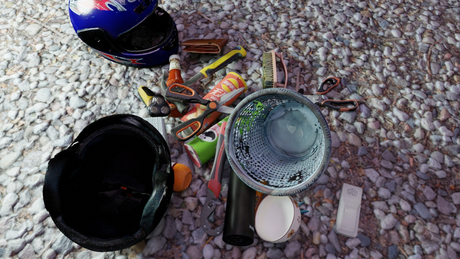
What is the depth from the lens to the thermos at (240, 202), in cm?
76.6
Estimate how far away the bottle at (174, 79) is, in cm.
95.5
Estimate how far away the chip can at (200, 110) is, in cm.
90.9
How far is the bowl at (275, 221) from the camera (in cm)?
74.1
